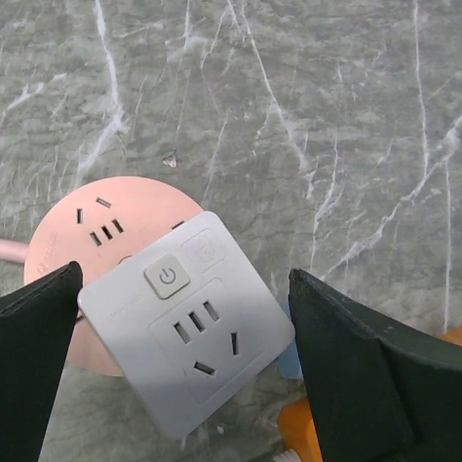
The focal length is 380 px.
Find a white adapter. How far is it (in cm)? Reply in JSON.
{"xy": [191, 326], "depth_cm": 12.9}
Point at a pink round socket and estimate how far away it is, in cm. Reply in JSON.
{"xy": [98, 223], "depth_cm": 18.9}
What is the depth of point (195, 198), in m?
0.239
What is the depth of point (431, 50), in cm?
32.7
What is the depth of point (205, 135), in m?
0.252
